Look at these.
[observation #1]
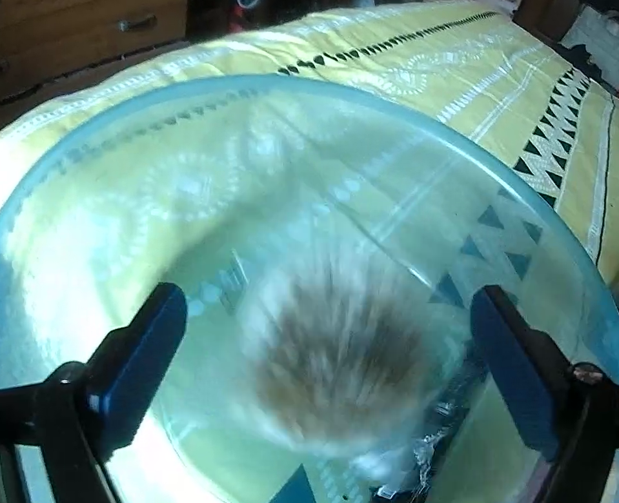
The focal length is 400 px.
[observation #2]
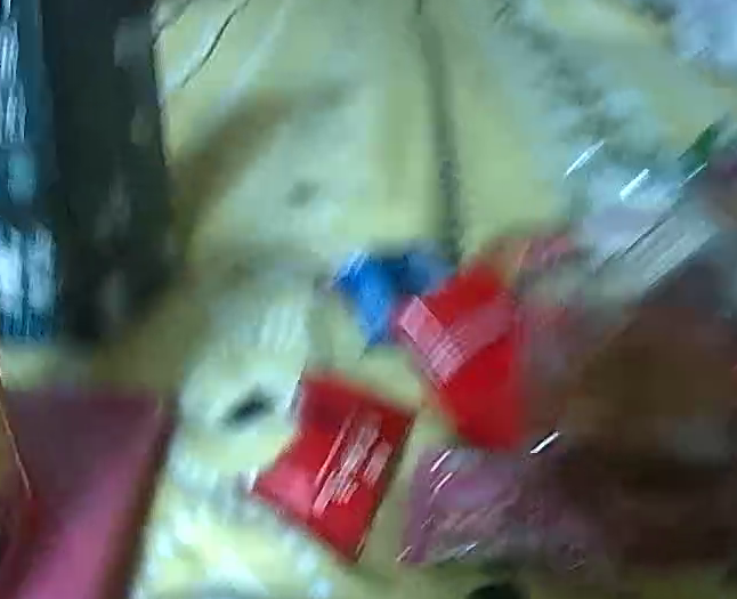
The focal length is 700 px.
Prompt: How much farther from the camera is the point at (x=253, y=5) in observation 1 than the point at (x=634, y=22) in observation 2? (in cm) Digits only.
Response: 17.1

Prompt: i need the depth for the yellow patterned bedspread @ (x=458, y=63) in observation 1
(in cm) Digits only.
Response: 63.6

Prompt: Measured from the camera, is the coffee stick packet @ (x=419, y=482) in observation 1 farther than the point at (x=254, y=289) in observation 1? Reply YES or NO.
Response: NO

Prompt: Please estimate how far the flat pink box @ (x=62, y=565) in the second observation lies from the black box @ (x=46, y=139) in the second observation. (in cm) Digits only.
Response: 17.4

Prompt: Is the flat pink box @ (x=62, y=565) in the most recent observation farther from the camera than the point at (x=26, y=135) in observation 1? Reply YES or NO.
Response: NO

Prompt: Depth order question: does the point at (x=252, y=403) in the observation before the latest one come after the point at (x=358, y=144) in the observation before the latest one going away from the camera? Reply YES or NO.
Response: NO

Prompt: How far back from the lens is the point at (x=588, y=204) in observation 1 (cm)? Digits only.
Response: 49.7

